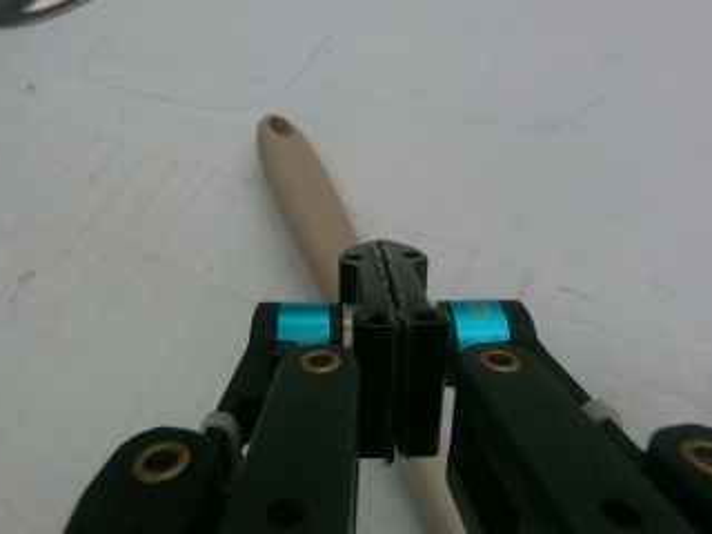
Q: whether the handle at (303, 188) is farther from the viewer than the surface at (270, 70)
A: No.
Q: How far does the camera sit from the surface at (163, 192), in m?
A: Roughly 0.208 m.
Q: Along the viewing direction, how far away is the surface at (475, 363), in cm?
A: Roughly 6.4 cm.
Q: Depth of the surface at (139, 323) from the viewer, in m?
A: Roughly 0.174 m.
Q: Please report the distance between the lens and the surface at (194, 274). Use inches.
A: Roughly 7.2 in.
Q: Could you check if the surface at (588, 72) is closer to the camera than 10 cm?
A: No.
